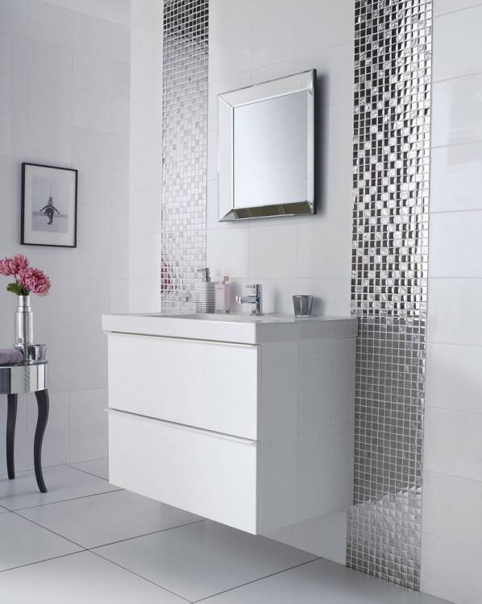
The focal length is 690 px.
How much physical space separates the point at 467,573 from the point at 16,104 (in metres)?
3.18

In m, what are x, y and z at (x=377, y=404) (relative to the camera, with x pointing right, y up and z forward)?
(0.48, -0.36, 2.45)

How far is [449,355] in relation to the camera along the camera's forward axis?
7.35 feet

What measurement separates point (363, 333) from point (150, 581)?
1.14m

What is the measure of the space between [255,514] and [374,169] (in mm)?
1246

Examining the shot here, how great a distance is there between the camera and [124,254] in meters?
4.29

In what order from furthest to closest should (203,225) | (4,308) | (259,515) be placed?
(4,308), (203,225), (259,515)

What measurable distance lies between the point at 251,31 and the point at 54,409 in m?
2.34

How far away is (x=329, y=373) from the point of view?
7.90 feet

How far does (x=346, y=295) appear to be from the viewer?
8.38ft

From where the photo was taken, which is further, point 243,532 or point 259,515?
point 243,532

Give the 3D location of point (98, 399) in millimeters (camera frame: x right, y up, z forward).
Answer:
(-857, -590, 4184)

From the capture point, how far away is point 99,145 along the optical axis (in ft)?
13.6

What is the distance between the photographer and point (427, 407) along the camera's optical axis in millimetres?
2305

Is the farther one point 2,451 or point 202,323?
point 2,451

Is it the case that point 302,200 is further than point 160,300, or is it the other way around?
point 160,300

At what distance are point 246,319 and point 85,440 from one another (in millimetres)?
1937

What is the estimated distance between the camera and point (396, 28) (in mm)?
2381

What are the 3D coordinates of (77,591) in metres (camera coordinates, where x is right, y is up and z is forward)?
(-0.54, -0.96, 2.30)

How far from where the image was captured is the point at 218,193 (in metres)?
3.06

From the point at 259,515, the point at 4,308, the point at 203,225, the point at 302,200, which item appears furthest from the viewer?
the point at 4,308

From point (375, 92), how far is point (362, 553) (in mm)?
1646

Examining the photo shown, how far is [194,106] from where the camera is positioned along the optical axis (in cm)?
318
